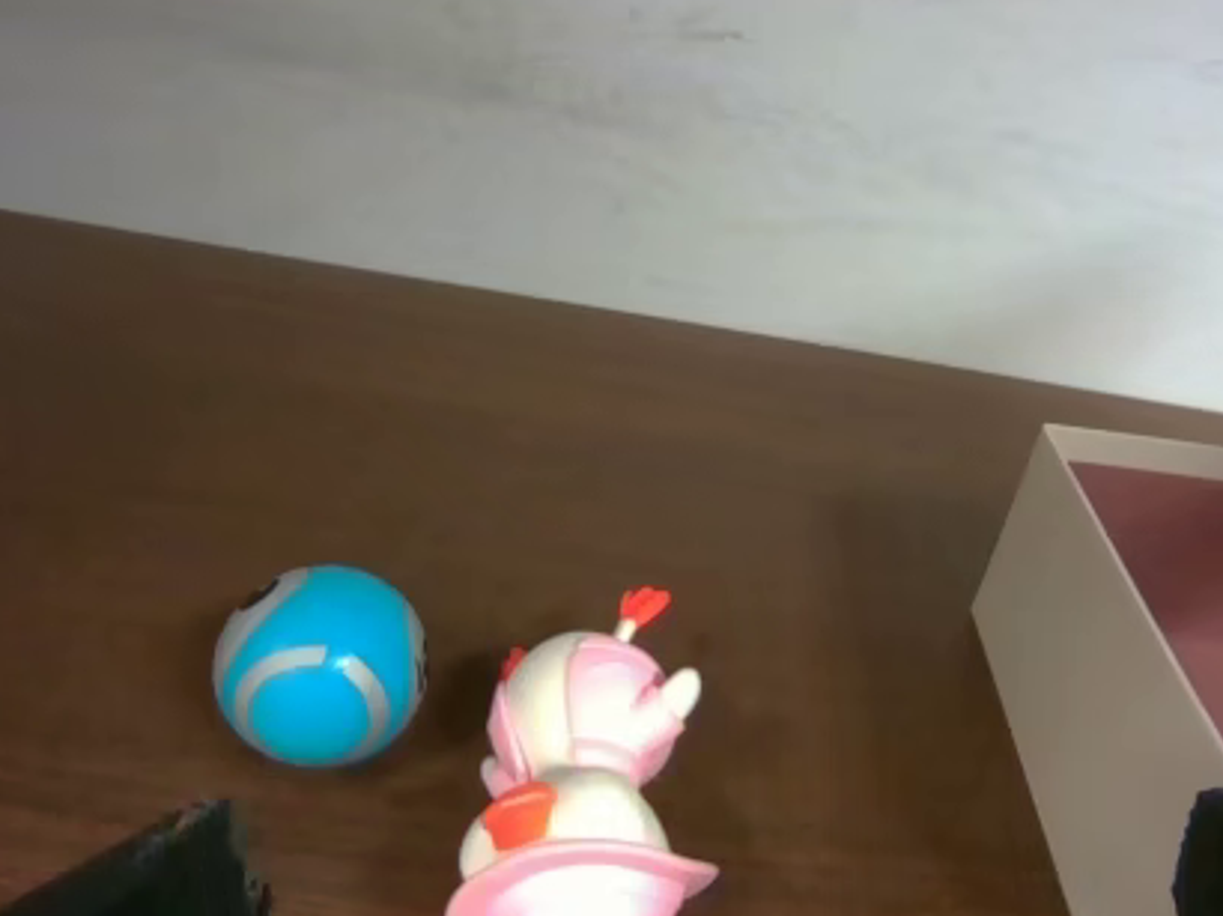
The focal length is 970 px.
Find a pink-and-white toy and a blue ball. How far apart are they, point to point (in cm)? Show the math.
Pink-and-white toy: at (577, 887), depth ≈ 22.7 cm
Blue ball: at (323, 645), depth ≈ 26.5 cm
Gap across the image ≈ 9.1 cm
Depth gap = 26.5 − 22.7 = 3.8 cm
Total distance = √(gap across the image² + depth gap²) = √(9.1² + 3.8²) = 9.9 cm
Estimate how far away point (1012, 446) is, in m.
0.549
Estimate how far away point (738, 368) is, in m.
0.579
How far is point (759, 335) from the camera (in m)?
0.621
